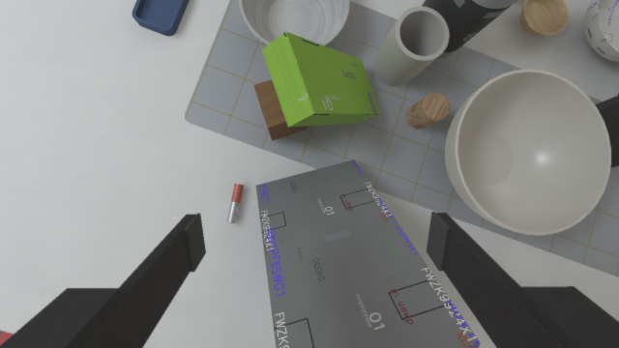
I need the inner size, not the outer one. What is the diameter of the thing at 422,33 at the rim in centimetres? 4.6
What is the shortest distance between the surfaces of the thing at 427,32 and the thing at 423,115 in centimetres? 2.7
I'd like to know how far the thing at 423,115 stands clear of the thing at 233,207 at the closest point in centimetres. 21.0
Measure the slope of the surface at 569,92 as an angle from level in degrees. 82
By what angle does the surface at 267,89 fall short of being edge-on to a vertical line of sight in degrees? 90
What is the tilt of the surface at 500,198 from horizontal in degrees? 39
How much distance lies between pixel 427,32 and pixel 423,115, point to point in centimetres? 8.7
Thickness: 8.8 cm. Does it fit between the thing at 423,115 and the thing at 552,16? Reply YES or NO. YES
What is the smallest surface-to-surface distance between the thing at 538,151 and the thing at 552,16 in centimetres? 9.3
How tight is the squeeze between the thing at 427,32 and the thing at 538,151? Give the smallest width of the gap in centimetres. 5.1
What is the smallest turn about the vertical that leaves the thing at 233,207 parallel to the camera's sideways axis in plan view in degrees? 79
